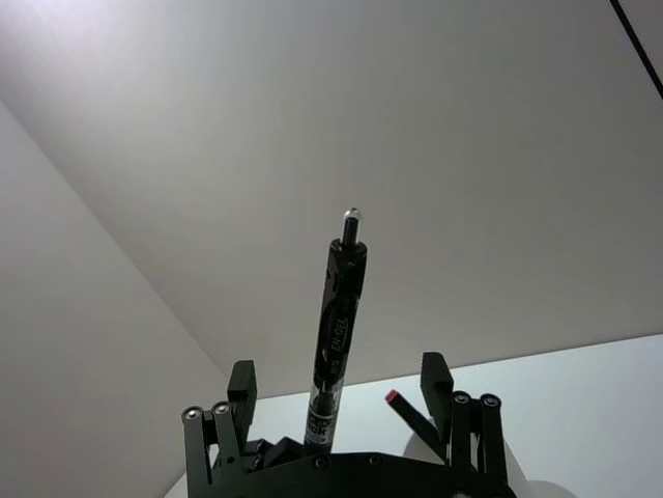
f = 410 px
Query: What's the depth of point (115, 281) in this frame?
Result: Looks like 88.4 centimeters.
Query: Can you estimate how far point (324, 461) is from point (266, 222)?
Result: Just about 54.8 centimeters.
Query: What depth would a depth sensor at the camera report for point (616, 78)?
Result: Looks like 34.4 centimeters.
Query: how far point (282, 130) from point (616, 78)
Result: It's about 36.3 centimeters.
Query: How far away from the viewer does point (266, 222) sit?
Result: 64.2 centimeters from the camera.
